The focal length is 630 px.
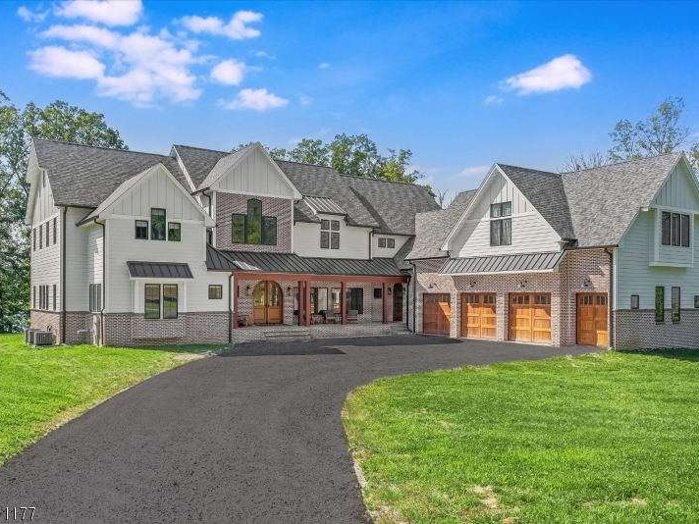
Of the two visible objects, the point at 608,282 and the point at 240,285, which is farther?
the point at 240,285

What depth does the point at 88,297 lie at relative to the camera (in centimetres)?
2615

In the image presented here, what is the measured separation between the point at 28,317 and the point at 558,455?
4028 cm

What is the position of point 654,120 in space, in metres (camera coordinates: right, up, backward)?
(22.38, 10.41, -45.42)

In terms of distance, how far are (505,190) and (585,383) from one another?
1259 centimetres

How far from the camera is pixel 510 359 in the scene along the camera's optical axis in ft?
68.1

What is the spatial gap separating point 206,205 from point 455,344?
12.7 metres

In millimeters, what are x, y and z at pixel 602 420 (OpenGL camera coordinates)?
(4425, -2775, -10852)

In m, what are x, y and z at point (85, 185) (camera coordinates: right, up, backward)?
(-11.14, 3.22, -26.74)

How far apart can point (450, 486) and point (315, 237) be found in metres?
24.5

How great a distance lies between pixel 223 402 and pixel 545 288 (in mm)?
16015

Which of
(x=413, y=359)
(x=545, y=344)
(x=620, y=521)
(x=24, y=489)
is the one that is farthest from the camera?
(x=545, y=344)

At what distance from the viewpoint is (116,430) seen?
10595 millimetres

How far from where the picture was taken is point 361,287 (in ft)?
107

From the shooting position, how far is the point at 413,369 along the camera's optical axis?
18.1m

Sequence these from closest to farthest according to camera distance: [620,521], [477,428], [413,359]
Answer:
1. [620,521]
2. [477,428]
3. [413,359]

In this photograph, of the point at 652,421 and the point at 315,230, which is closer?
the point at 652,421

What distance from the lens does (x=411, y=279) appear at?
31746 millimetres

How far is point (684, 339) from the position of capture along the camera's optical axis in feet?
83.9

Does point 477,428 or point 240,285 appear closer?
point 477,428

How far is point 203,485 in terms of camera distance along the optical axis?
25.4ft

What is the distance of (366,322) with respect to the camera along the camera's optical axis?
32.8m

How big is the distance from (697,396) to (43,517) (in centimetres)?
1309
